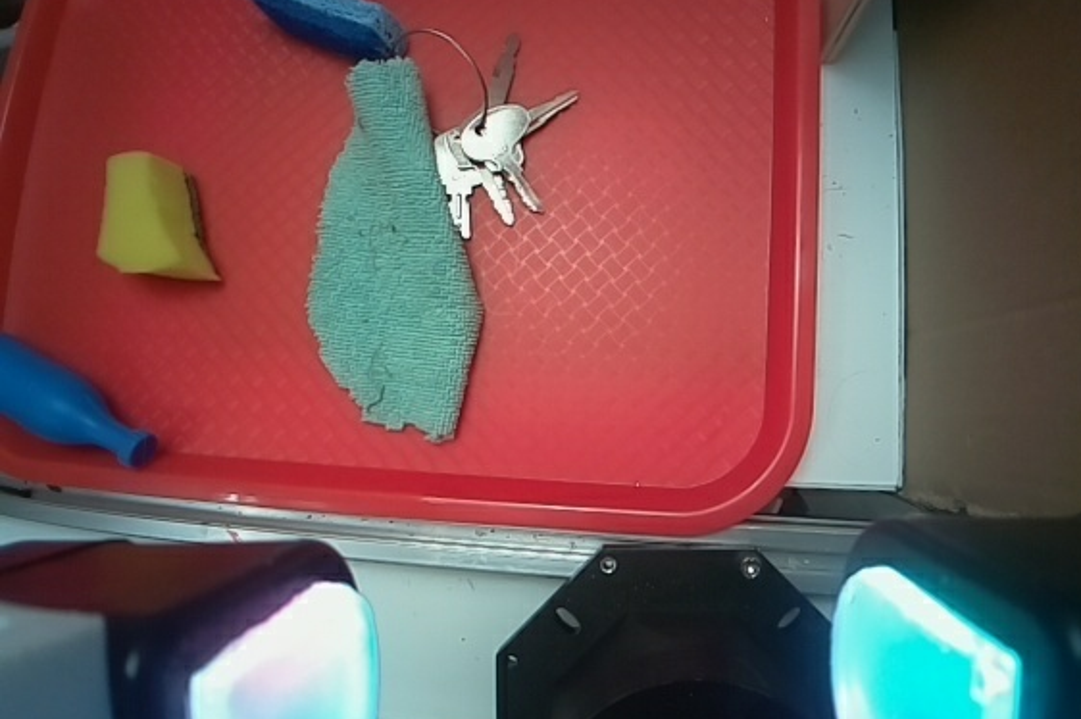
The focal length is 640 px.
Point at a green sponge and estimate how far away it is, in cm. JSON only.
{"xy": [154, 218], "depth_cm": 27.2}
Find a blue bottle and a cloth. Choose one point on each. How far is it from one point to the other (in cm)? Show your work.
Blue bottle: at (68, 400), depth ≈ 27.4 cm
Cloth: at (395, 275), depth ≈ 29.0 cm
Offset across the image ≈ 16.0 cm
Depth offset = 29.0 - 27.4 = 1.6 cm
Straight-line distance = √(offset across the image² + depth offset²) = √(16.0² + 1.6²) = 16.1 cm
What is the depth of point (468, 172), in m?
0.296
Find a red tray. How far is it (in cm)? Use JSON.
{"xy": [779, 266], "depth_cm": 29.3}
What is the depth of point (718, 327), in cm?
29.6
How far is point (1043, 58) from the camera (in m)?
0.199
